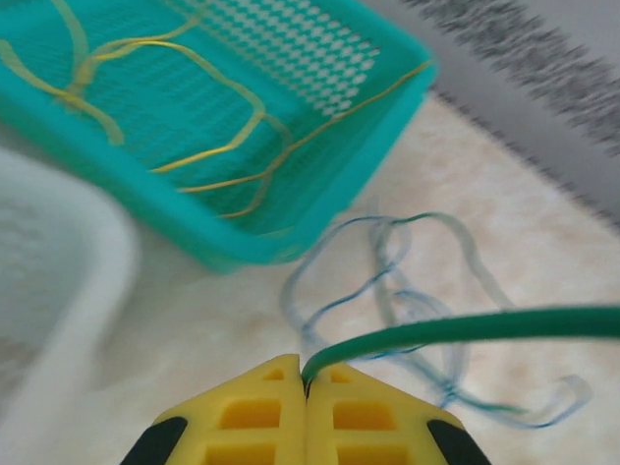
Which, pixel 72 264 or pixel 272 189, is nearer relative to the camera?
pixel 72 264

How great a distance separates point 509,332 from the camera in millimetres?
45

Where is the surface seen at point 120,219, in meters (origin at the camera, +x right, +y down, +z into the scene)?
(-0.075, -0.005, 0.152)

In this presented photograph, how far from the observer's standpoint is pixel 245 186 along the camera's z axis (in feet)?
1.023

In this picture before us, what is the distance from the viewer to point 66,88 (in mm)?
304

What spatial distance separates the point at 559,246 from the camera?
411mm

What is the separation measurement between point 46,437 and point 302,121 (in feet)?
1.041

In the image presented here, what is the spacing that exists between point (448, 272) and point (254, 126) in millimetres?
216

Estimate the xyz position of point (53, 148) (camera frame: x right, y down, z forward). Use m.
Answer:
(-0.172, -0.056, 0.255)

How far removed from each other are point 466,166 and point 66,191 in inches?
15.54

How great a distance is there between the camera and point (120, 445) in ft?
0.652

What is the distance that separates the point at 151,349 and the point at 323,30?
28.8cm

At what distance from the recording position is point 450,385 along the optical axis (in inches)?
11.05

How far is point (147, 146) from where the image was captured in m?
0.301

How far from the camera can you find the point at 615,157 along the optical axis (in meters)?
0.487

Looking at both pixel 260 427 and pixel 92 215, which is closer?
pixel 260 427

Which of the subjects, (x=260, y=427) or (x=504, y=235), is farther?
(x=504, y=235)
